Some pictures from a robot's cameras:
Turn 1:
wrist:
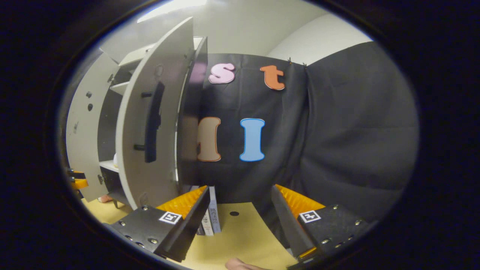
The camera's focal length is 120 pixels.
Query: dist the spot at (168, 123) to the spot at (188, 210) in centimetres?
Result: around 29.9 cm
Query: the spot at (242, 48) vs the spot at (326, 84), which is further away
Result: the spot at (242, 48)
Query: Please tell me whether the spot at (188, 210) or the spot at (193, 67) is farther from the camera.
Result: the spot at (193, 67)
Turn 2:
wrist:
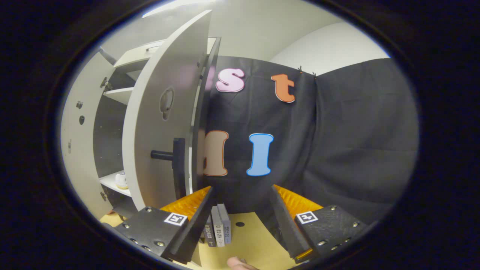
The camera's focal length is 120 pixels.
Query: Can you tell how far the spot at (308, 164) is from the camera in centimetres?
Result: around 82.8 cm
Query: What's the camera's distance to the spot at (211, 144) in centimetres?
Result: around 70.0 cm
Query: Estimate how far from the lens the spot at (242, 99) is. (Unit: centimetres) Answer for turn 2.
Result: around 75.5 cm
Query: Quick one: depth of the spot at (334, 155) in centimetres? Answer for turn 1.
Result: around 59.4 cm
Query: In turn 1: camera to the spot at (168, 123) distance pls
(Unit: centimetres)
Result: around 30.2 cm
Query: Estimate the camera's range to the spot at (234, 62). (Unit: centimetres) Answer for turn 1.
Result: around 82.0 cm
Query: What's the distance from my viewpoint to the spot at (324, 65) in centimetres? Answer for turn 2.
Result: around 77.5 cm
